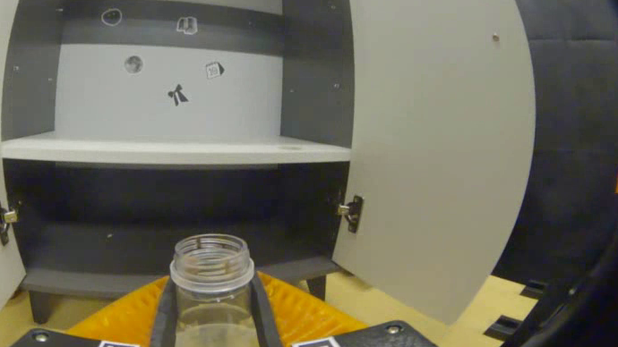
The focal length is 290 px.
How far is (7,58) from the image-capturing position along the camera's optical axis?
164 millimetres

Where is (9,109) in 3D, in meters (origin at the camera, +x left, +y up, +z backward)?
(0.361, 0.077, -0.197)

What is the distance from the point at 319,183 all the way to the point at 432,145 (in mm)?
242

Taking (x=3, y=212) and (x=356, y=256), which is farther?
(x=356, y=256)

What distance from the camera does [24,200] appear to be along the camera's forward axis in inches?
9.72

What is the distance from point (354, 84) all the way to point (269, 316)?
1.319 feet

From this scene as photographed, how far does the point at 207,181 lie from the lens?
0.571 meters

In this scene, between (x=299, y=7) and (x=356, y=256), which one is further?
(x=299, y=7)

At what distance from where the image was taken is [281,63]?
64.1cm

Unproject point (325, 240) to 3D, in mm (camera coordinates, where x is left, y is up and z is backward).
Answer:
(-35, -132, -496)

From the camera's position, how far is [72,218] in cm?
41.6

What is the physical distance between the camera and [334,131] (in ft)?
1.600

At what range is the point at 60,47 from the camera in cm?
35.4

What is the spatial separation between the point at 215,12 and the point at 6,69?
48.2cm

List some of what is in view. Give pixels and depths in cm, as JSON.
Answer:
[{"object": "grey cabinet", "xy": [177, 150], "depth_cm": 29.2}]

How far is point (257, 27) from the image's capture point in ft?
1.933

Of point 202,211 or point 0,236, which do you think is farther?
point 202,211

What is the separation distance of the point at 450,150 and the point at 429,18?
0.175m
